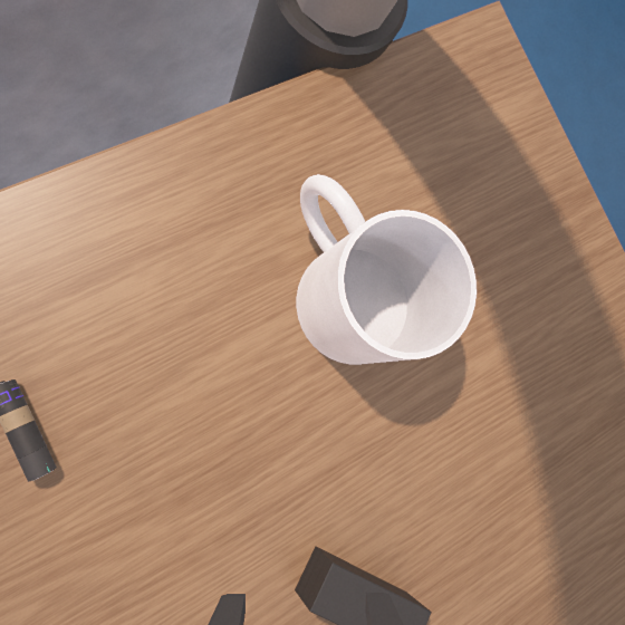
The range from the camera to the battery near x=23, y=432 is 288 mm.
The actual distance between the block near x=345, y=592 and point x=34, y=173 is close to 786 mm.
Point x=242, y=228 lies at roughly 345 mm from the camera.
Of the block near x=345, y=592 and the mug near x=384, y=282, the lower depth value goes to the block.
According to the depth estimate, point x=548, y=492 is 379 mm from the camera.
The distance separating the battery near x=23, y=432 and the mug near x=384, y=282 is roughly 214 mm.
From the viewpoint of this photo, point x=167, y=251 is 331 mm away.
